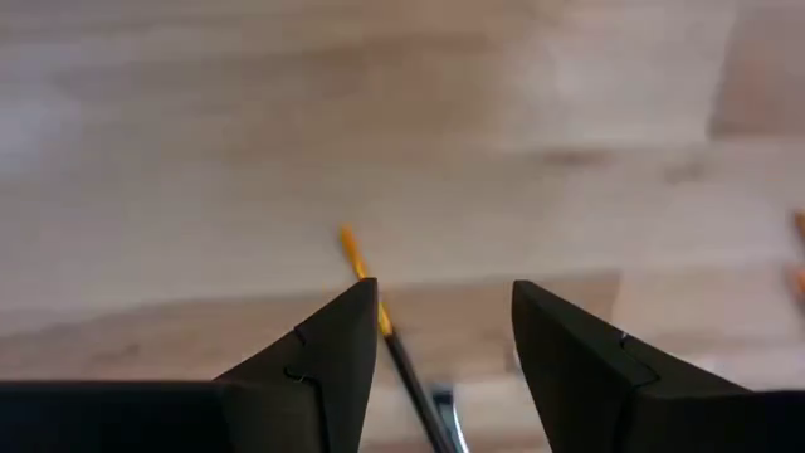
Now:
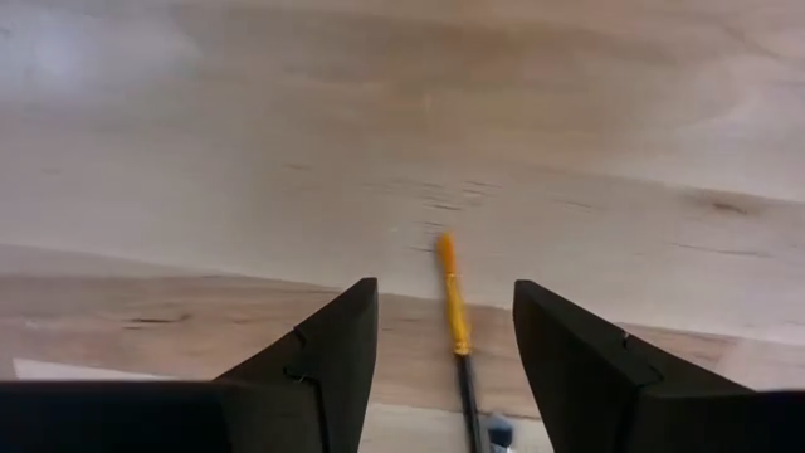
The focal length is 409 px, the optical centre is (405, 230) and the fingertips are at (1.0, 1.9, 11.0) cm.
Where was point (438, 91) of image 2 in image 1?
[301, 104]
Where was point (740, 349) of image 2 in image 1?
[624, 282]
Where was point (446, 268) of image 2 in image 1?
[353, 259]
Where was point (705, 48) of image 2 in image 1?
[518, 30]
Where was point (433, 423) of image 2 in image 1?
[378, 399]
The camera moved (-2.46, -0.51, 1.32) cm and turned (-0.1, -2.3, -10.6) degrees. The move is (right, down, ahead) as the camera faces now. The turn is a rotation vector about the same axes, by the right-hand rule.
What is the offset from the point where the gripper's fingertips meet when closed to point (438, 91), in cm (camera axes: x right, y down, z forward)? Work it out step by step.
Match in image 1: (301, 104)
Lens distortion: small
Corrected for the turn = (301, 104) rotated by (0.1, 2.3, 10.6) degrees = (343, 89)
Parallax in x = 343 - 438 = -95 px
Pixels from centre = 343 - 405 = -62 px
Depth = (focal length * move right - pixels from centre * move ahead) / parallax = (409 * (-2.46) - (-62) * 1.32) / (-95) = (-1006.14 - (-81.84)) / (-95) = -924.3 / (-95) = 9.7 cm
Right of the camera = (x - centre x) * depth / focal length = (438 - 405) * 9.7 / 409 = 0.8 cm
Down from the camera = (y - centre y) * depth / focal length = (91 - 230) * 9.7 / 409 = -3.3 cm
From the fingertips = (right, down, depth) - fingertips = (0.8, -3.3, 9.7) - (1.0, 1.9, 11.0) = (-0.2, -5.2, -1.3) cm
Between the fingers? no
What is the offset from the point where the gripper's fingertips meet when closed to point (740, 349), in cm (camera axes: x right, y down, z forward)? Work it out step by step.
Match in image 1: (624, 282)
Lens distortion: small
Corrected for the turn = (624, 282) rotated by (0.1, 2.3, 10.6) degrees = (632, 324)
Parallax in x = 632 - 740 = -108 px
Pixels from centre = 632 - 405 = 227 px
Depth = (focal length * move right - pixels from centre * move ahead) / parallax = (409 * (-2.46) - 227 * 1.32) / (-108) = (-1006.14 - 299.64) / (-108) = -1305.78 / (-108) = 12.1 cm
Right of the camera ~ 10.1 cm
Down from the camera ~ 3.6 cm
From the fingertips = (right, down, depth) - fingertips = (10.1, 3.6, 12.1) - (1.0, 1.9, 11.0) = (9.1, 1.7, 1.1) cm
Between the fingers? no
